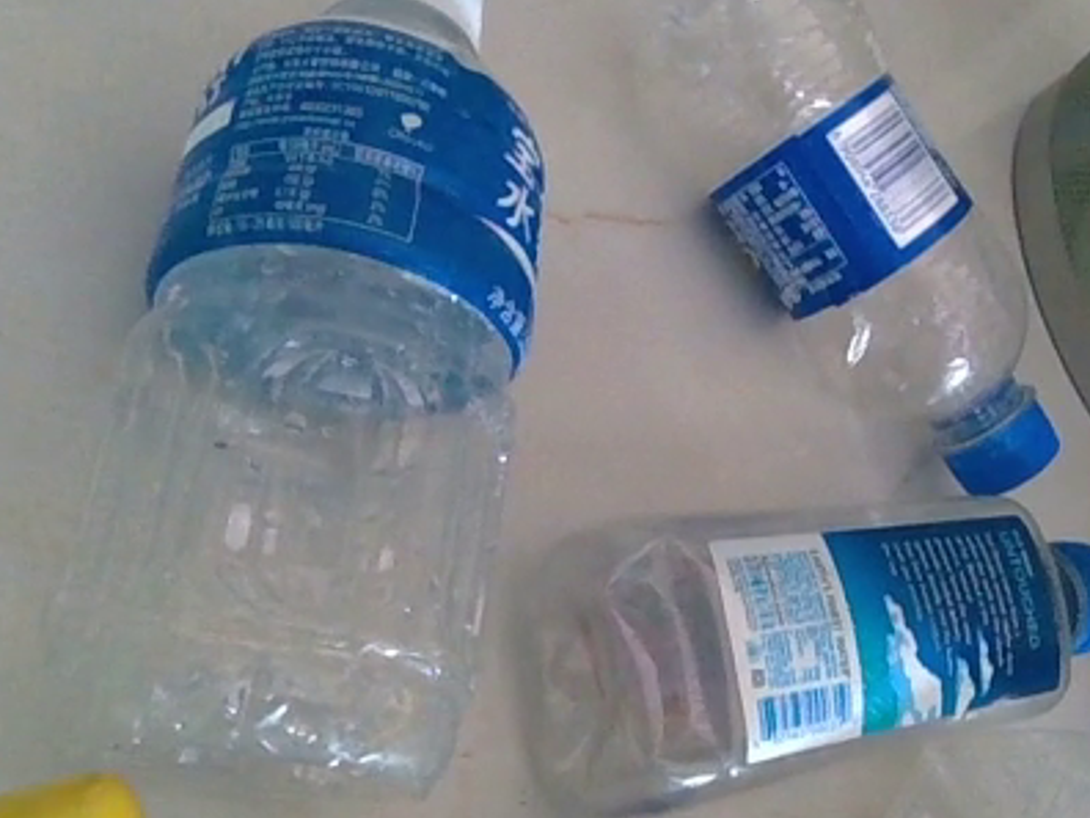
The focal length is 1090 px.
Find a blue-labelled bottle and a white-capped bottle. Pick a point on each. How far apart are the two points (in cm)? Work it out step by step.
Blue-labelled bottle: pixel (860, 221), depth ≈ 26.5 cm
White-capped bottle: pixel (326, 428), depth ≈ 15.6 cm
Gap in the image plane ≈ 10.8 cm
Depth gap = 26.5 - 15.6 = 10.9 cm
Total distance = sqrt(gap in the image plane^2 + depth gap^2) = sqrt(10.8^2 + 10.9^2) = 15.3 cm
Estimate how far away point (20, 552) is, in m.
0.177
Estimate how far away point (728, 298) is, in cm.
29.7
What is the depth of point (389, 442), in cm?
16.0
